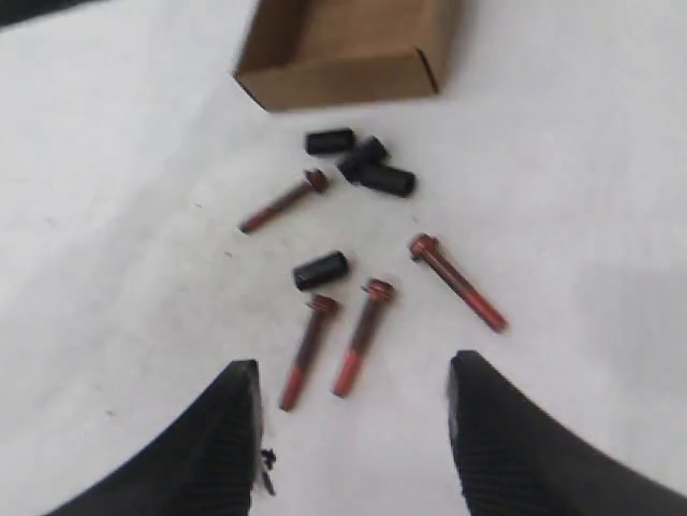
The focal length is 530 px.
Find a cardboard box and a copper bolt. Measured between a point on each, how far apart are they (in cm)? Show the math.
Cardboard box: pixel (316, 47), depth ≈ 38.1 cm
Copper bolt: pixel (316, 182), depth ≈ 33.2 cm
Difference across the image ≈ 10.2 cm
Depth difference = 38.1 - 33.2 = 4.9 cm
Total distance = sqrt(difference across the image^2 + depth difference^2) = sqrt(10.2^2 + 4.9^2) = 11.3 cm
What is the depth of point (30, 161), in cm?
47.8
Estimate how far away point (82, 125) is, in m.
0.466
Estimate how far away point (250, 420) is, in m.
0.112
